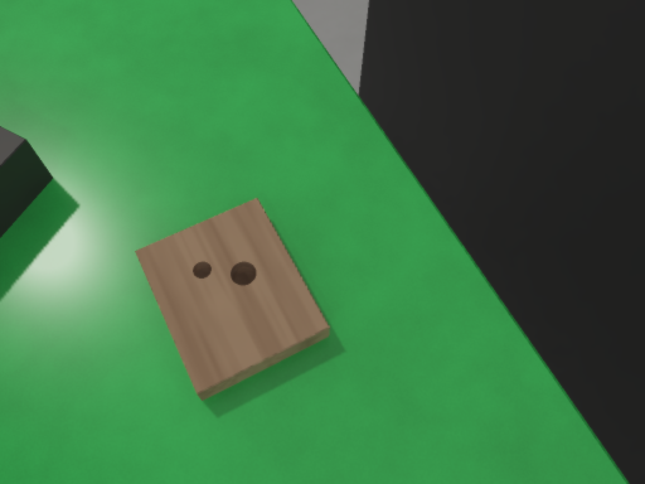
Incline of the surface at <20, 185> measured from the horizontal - 90°
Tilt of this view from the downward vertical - 27°
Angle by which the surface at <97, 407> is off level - 0°
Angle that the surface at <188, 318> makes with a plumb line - 90°
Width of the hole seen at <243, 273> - 1 centimeter
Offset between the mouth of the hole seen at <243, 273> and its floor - 1 centimeter
